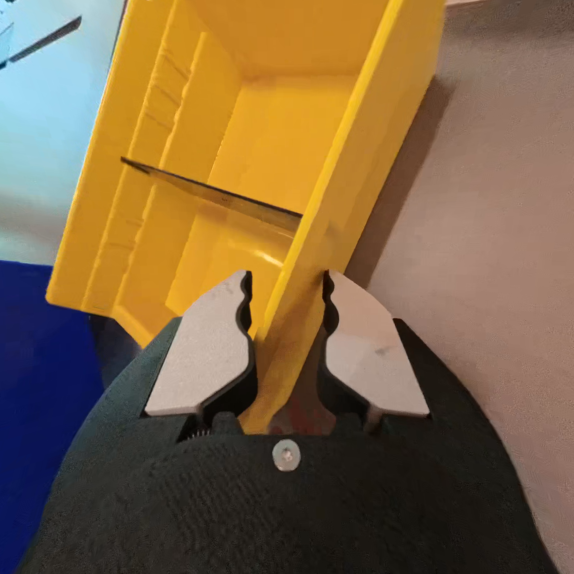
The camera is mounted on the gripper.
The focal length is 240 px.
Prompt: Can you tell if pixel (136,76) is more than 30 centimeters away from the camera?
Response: No.

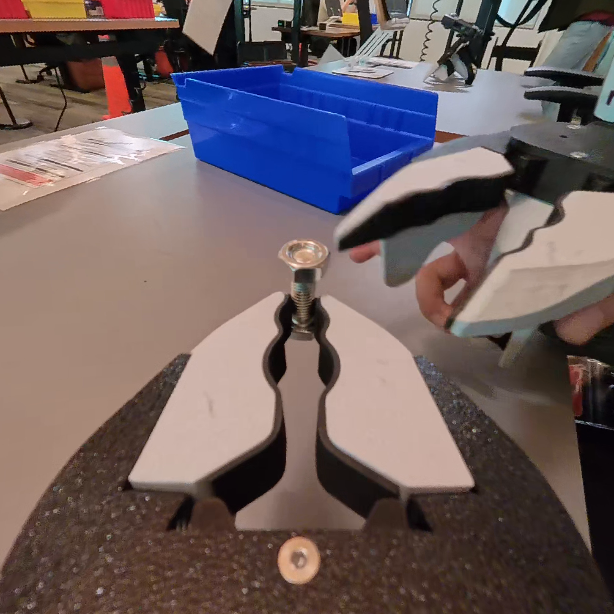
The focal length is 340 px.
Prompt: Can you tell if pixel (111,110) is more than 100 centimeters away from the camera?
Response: Yes.

